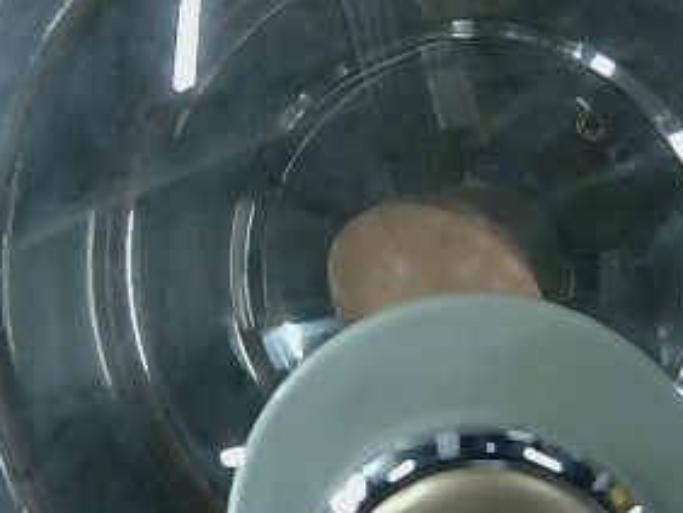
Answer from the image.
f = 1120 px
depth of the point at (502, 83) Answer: Approximately 28.1 cm.
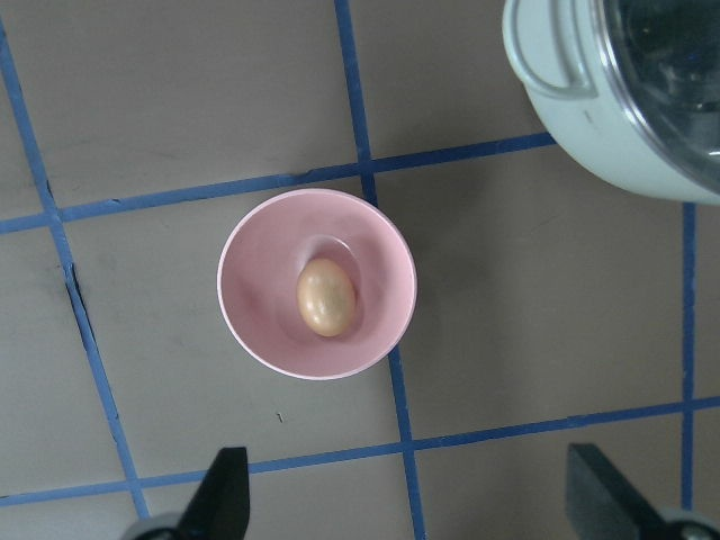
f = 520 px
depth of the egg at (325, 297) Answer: Approximately 37.3 cm.
